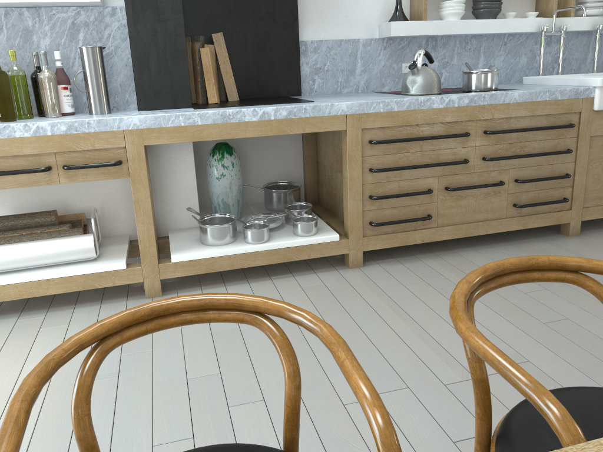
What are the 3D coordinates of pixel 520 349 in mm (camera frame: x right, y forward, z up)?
(898, 2143, -573)

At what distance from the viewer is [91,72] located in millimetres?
2651

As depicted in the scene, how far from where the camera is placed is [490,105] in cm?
305

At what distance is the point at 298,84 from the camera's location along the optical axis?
3.59 meters

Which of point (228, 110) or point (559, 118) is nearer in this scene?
point (228, 110)

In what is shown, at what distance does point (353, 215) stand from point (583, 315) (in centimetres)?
125

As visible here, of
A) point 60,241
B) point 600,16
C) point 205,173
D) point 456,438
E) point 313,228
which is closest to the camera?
point 456,438

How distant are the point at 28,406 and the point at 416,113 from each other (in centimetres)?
256

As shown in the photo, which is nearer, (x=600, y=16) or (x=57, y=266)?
(x=57, y=266)

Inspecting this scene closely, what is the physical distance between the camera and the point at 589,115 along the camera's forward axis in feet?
10.7

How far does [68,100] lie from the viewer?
2729 millimetres

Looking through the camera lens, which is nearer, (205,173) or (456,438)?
(456,438)

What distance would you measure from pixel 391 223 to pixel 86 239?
5.46 feet

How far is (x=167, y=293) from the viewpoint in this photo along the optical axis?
2.84 meters

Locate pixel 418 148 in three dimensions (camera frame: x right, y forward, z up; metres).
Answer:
(0.67, 3.01, 0.36)

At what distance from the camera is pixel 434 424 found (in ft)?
5.67

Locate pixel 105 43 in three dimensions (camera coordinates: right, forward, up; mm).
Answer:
(-1079, 2869, 916)

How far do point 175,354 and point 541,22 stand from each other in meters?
3.43

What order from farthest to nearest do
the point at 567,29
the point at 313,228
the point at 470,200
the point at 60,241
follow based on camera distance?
the point at 567,29, the point at 470,200, the point at 313,228, the point at 60,241

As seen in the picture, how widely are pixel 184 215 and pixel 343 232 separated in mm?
989

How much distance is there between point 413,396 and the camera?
1.87 meters

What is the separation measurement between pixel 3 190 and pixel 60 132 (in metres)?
0.74

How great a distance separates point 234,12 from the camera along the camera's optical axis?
336 cm
